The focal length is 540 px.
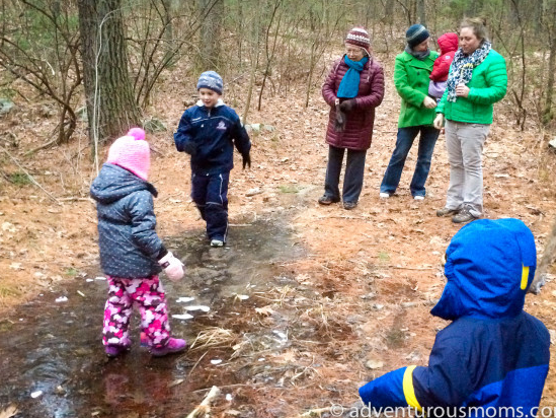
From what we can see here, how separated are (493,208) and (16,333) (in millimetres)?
5446

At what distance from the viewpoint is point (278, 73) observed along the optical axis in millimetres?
14376

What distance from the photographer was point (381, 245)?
5.95 meters

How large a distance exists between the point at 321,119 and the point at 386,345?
29.5ft

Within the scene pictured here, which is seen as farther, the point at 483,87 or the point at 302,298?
the point at 483,87

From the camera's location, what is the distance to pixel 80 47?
9.11 m

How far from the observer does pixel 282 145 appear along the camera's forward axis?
33.7 ft

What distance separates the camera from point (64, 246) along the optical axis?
19.0 feet

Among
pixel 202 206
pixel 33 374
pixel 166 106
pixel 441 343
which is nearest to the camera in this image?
pixel 441 343

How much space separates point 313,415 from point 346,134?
4.08 meters

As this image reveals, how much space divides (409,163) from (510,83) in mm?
4641

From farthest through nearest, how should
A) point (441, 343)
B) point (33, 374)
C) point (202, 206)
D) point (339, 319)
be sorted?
point (202, 206) → point (339, 319) → point (33, 374) → point (441, 343)

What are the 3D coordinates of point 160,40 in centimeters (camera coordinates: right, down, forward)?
(-186, -267, 855)

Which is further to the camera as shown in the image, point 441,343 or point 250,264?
point 250,264

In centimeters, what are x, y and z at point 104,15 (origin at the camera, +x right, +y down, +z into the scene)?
(-263, -293, 819)

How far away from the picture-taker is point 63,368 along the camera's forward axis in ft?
12.1

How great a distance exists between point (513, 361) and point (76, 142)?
336 inches

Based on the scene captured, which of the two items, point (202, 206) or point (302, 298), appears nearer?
point (302, 298)

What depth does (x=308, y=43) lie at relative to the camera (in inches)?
569

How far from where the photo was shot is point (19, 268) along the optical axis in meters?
5.14

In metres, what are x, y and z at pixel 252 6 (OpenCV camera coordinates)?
(-0.60, -4.77, 12.74)

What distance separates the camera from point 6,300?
15.1 ft

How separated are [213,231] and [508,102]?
9348mm
